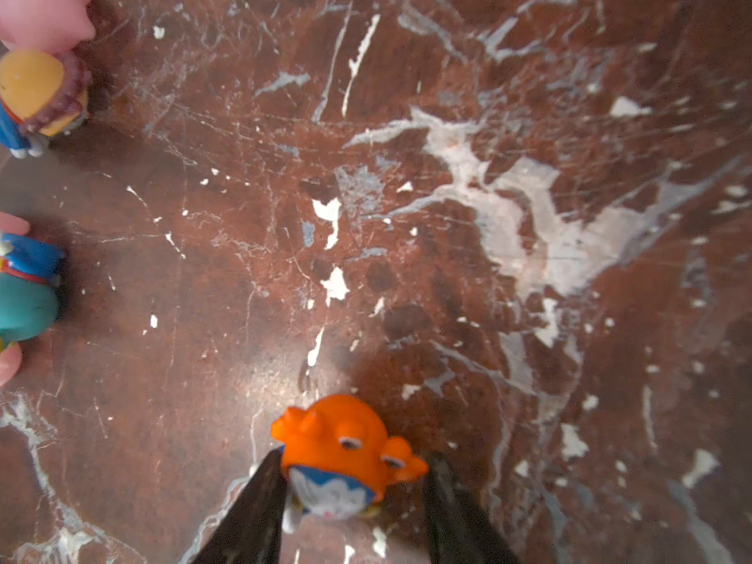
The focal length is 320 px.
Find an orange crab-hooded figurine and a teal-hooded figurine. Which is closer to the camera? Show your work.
Orange crab-hooded figurine: at (342, 460), depth ≈ 8.2 cm
Teal-hooded figurine: at (9, 307), depth ≈ 13.0 cm
Compare the depths: 8.2 < 13.0
Closer to the camera: orange crab-hooded figurine
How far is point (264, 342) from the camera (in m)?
0.120
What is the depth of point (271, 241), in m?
0.119
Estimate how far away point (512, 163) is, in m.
0.095
